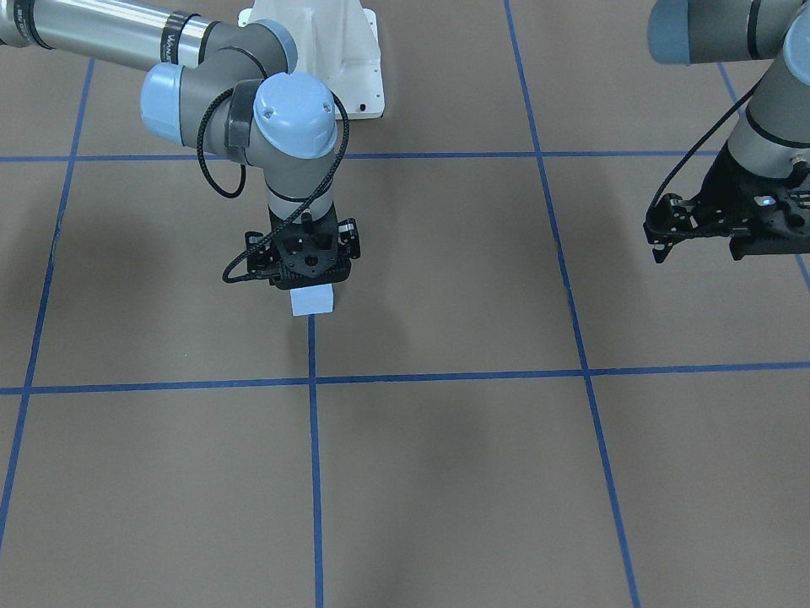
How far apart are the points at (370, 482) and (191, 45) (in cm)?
58.1
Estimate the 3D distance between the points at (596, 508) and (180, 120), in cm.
69.9
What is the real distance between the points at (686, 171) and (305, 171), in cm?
78.0
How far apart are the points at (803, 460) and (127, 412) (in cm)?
94.6
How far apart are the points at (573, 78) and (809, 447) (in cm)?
72.9
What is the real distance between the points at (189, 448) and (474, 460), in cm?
38.9
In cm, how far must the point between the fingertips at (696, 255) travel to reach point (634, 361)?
21.8
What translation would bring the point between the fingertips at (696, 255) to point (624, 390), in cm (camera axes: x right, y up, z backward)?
-2.2, -18.4, -14.0
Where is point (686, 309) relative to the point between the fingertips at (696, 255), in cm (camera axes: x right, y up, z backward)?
10.4, -6.6, -20.4
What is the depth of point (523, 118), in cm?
105.8
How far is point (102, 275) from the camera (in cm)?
88.2
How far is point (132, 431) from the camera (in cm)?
79.0
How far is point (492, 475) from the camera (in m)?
0.792
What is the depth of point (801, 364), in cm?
88.4
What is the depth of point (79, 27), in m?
0.675
